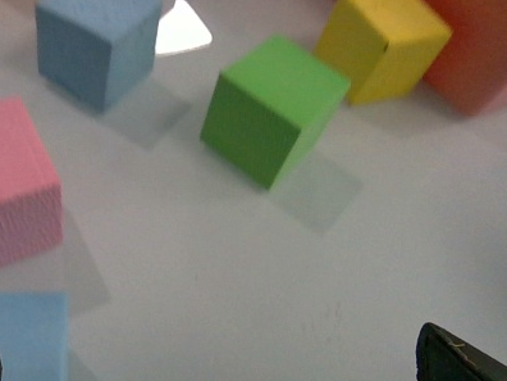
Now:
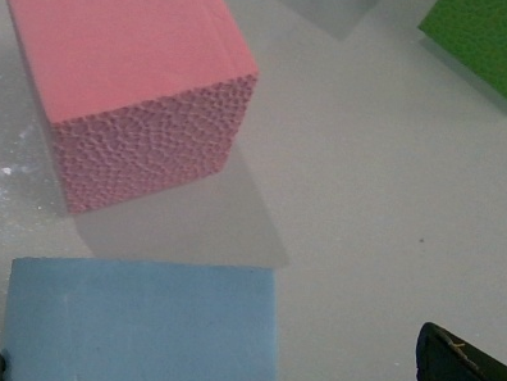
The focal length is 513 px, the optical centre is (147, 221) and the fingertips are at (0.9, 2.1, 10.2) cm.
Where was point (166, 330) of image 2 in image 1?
[3, 328]
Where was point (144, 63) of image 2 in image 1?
out of view
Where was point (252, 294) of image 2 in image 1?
[54, 305]
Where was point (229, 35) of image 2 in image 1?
[44, 163]
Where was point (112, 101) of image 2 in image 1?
out of view
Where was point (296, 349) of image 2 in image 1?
[112, 355]
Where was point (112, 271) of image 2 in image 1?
out of view
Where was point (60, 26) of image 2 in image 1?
out of view
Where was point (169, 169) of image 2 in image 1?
[22, 245]
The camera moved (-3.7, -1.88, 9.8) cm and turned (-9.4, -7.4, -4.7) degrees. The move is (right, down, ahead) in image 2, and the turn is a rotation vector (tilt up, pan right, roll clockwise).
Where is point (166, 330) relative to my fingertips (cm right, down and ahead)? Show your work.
Match in image 1: (3, 328)
Lens distortion: small
Corrected for the turn = (3, 328) rotated by (9.4, 7.4, 4.7) degrees = (70, 232)
Shift in y = 232 - 330 = -98 px
Pixels from centre = 232 - 221 = 11 px
Depth = (focal length * move down - pixels from centre * move ahead) / shift = (513 * (-1.88) - 11 * 9.8) / (-98) = (-964.44 - 107.8) / (-98) = -1072.24 / (-98) = 10.9 cm
Right of the camera = (x - centre x) * depth / focal length = (166 - 147) * 10.9 / 513 = 0.4 cm
Down from the camera = (y - centre y) * depth / focal length = (330 - 221) * 10.9 / 513 = 2.3 cm
From the fingertips = (right, down, depth) - fingertips = (0.4, 2.3, 10.9) - (0.9, 2.1, 10.2) = (-0.5, 0.2, 0.7) cm
If I closed now, would that point be between the fingertips? maybe
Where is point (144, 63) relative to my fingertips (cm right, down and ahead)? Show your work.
Match in image 1: out of view, so can't triangulate
Depth: about 13.7 cm
Right of the camera = (x - centre x) * depth / focal length = (144 - 147) * 13.7 / 513 = -0.1 cm
Down from the camera = (y - centre y) * depth / focal length = (63 - 221) * 13.7 / 513 = -4.2 cm
From the fingertips = (right, down, depth) - fingertips = (-0.1, -4.2, 13.7) - (0.9, 2.1, 10.2) = (-1.0, -6.3, 3.5) cm
If I closed now, would that point be between the fingertips? no
